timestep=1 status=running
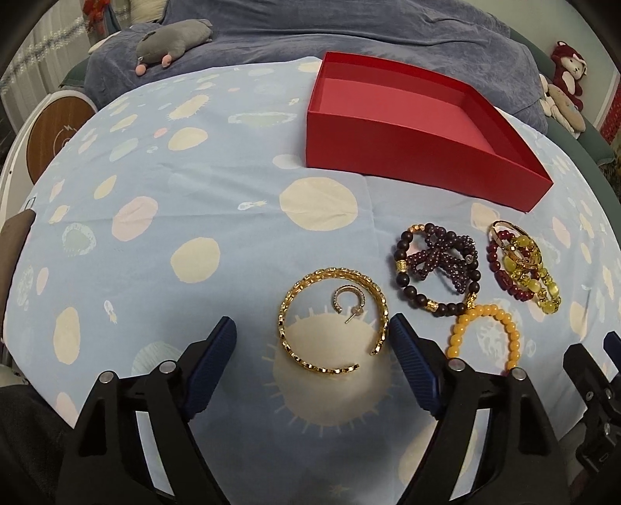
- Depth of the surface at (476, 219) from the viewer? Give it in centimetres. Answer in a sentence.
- In camera coordinates, the surface at (476, 219) has a depth of 16.4 cm.
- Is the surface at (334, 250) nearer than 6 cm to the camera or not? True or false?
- False.
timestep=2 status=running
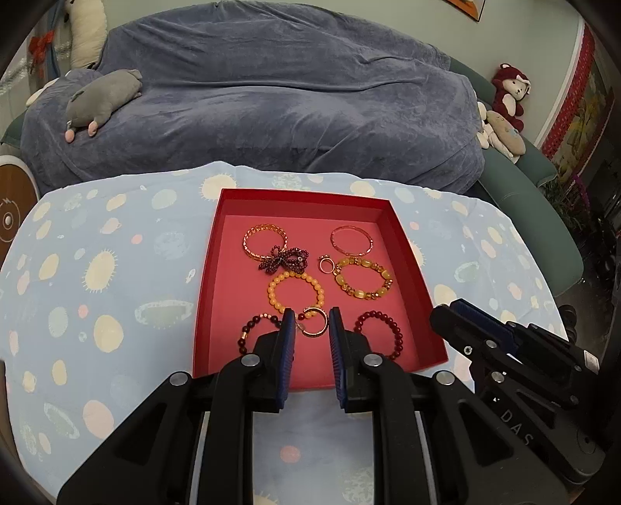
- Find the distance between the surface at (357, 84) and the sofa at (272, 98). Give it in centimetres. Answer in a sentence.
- The distance separating the surface at (357, 84) and the sofa at (272, 98) is roughly 48.7 cm.
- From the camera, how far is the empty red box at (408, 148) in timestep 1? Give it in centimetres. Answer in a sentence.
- The camera depth at the empty red box at (408, 148) in timestep 1 is 15.0 cm.
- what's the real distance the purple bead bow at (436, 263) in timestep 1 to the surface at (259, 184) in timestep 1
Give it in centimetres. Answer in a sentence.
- The distance separating the purple bead bow at (436, 263) in timestep 1 and the surface at (259, 184) in timestep 1 is roughly 13.4 cm.
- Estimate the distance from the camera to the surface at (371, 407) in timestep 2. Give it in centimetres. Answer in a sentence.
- The range from the camera to the surface at (371, 407) in timestep 2 is 6.6 cm.
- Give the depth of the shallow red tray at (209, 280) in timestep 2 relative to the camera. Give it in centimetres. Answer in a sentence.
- The shallow red tray at (209, 280) in timestep 2 lies at roughly 23.7 cm from the camera.
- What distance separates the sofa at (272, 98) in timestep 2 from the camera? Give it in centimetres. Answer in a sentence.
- From where the picture was taken, the sofa at (272, 98) in timestep 2 is about 77.6 cm away.
